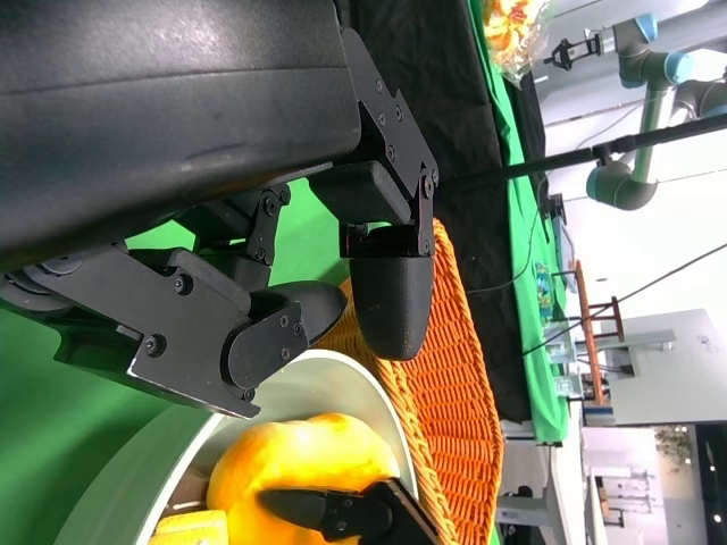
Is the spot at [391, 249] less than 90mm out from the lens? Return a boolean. false
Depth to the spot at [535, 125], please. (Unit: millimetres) 1188mm
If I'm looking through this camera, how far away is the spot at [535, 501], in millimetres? 1279mm
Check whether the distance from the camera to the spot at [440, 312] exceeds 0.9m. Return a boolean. false
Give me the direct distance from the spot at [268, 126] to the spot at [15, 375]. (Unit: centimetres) 17.6cm
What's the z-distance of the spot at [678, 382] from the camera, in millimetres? 1283mm
